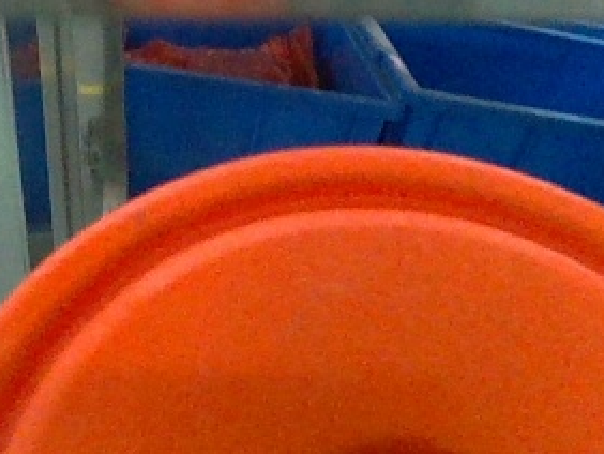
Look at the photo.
Query: Which of the two, pixel (x=397, y=61) or pixel (x=450, y=195), is further from the camera?
A) pixel (x=450, y=195) B) pixel (x=397, y=61)
Result: B
Query: Give the depth of pixel (x=146, y=345) relative to the camera.
A) 0.076 m B) 0.026 m C) 0.044 m
Result: A
Query: Looking at this photo, what's the depth of pixel (x=123, y=251)?
A) 0.079 m B) 0.050 m
Result: A
Query: Is the separation between pixel (x=170, y=339) and the camera under 0.18 m?
A) No B) Yes
Result: B
Query: Quick one: depth of pixel (x=204, y=437)?
A) 0.076 m B) 0.113 m C) 0.168 m
Result: A
Query: How far apart are pixel (x=450, y=195) and pixel (x=397, y=61) in real space, point to point?
A) 0.905 m B) 1.744 m
Result: A
